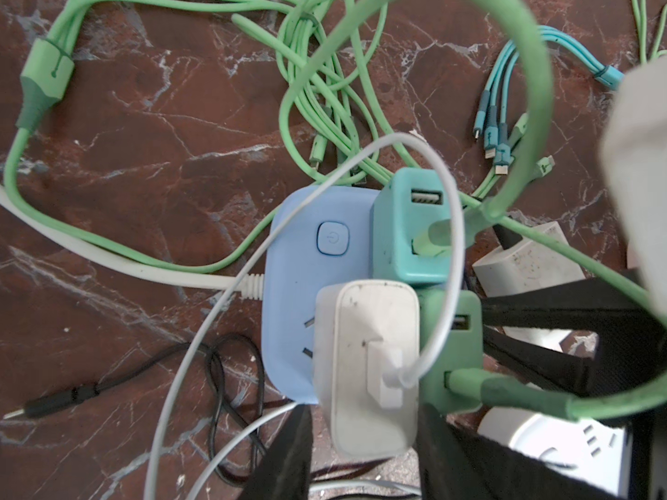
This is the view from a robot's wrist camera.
Okay, the teal plug at [403, 238] versus the light-blue socket block at [293, 306]: which one's closer to the camera?

teal plug

Which is nearer to the camera, would you say: point [544, 431] or the white plug at [365, 354]?

white plug at [365, 354]

How far off is the green plug at [451, 354] from whoever took this picture (centimetres)? A rough figure will do. Number only.

11

Does the gap between the lens and point [131, 169] exceed 7 centimetres? Reply YES or NO.

YES.

how far away is point [275, 476] from the camera in this shot
Report lengths in centimetres. A rough figure will do. Number only.

7

Find the difference in distance from the camera, point [607, 233] versus point [161, 201]. Report lengths in centimetres. A rough figure will do. Number only.

5

Between point [428, 270] and point [543, 275], which is at greater depth?

point [543, 275]

The white plug at [365, 354] from the green plug at [451, 354], distance (centimetres)? A rough figure will do. Number only.

4

